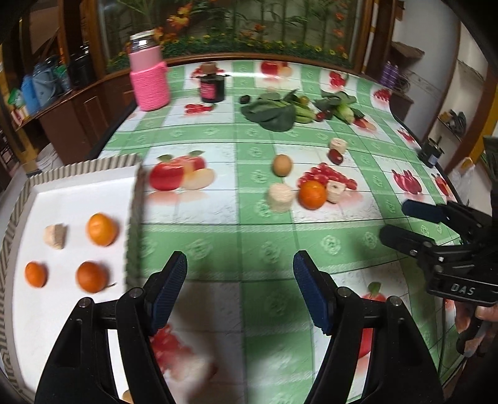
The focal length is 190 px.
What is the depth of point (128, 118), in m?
0.339
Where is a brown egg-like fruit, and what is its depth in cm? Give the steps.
Location: (282, 165)
Edge pixels: (282, 154), (282, 177)
Size in pixels = 177 - 154 = 23 px
True size ≈ 2.8 cm
Depth = focal length · true size / size in pixels = 190 · 2.8 / 23 = 23.1 cm
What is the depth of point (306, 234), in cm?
19.0
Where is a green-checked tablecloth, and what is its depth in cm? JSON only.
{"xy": [280, 242], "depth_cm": 18.4}
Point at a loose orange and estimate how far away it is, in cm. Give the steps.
Location: (312, 194)
Edge pixels: (312, 180), (312, 210)
Size in pixels = 210 - 180 = 30 px
True size ≈ 3.2 cm
Depth = focal length · true size / size in pixels = 190 · 3.2 / 30 = 20.3 cm
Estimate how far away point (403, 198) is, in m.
0.227
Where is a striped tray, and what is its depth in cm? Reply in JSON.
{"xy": [78, 193], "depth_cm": 19.6}
